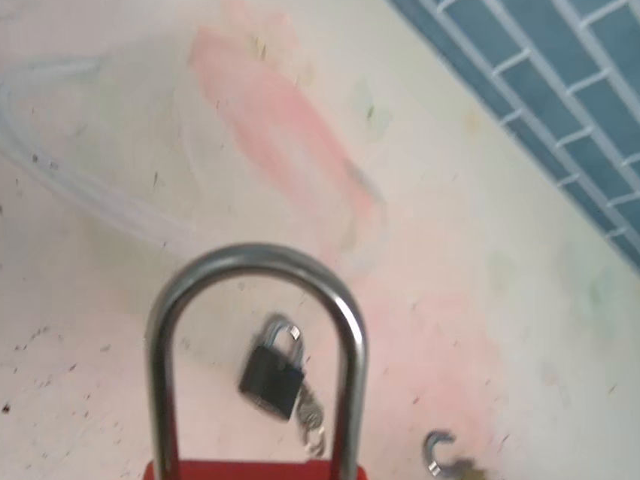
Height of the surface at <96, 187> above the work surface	0 mm
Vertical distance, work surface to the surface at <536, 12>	69 mm
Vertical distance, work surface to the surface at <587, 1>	104 mm
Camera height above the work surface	237 mm
